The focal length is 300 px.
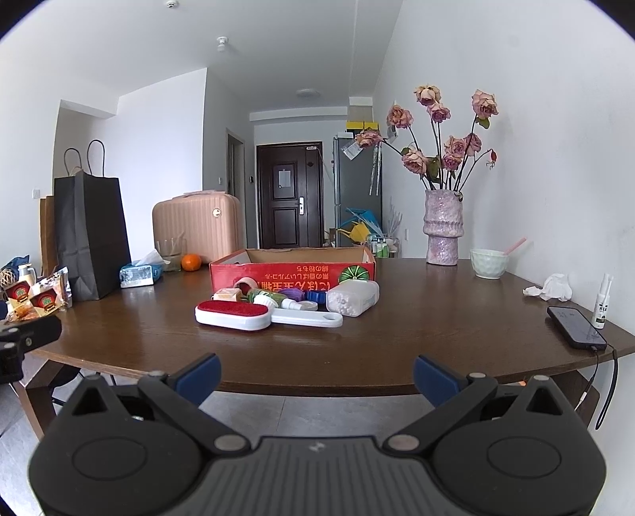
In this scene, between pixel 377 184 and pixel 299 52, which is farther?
pixel 377 184

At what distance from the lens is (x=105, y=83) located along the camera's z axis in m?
2.17

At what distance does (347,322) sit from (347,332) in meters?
0.04

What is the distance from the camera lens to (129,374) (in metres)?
0.30

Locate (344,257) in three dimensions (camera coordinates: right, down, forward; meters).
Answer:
(0.068, -0.079, 0.777)

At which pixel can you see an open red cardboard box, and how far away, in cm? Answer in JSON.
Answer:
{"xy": [292, 273], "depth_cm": 56.4}

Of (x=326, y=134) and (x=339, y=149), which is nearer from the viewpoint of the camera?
(x=339, y=149)

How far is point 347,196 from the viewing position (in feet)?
11.09

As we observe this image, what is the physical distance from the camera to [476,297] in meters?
0.55

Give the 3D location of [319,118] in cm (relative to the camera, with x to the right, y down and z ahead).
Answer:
(1.1, -293.4, 453.2)

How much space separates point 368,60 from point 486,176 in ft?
8.43

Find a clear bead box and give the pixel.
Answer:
[352,298]

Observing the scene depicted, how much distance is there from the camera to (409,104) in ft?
5.83

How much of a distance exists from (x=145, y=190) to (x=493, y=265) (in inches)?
139.41

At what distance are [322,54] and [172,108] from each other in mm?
1821

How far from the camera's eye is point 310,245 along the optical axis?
528.5 centimetres

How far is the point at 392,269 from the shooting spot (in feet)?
2.71

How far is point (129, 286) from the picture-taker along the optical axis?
0.69m
